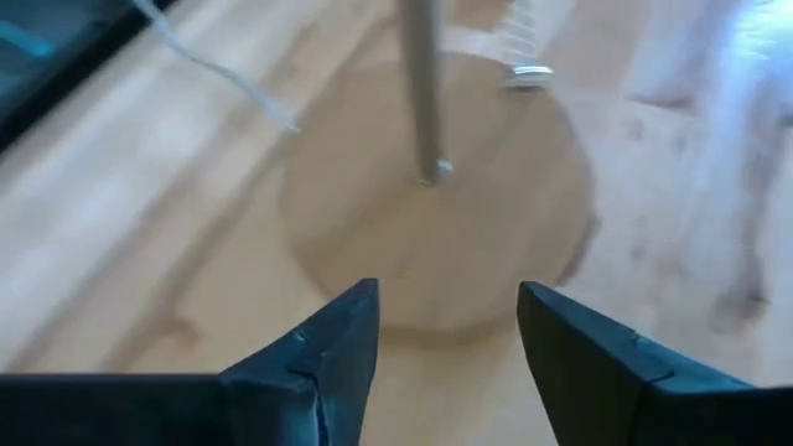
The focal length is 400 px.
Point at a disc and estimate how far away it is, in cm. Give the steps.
Pixel: (455, 239)
Endpoints: (284, 186), (592, 205)
Span in pixels = sqrt((592 - 284)^2 + (205 - 186)^2) = 309 px
True span: about 16.7 cm
Depth = focal length * true span / span in pixels = 400 * 16.7 / 309 = 21.6 cm
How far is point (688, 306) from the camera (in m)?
0.173
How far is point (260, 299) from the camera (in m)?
0.202
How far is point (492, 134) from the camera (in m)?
0.229
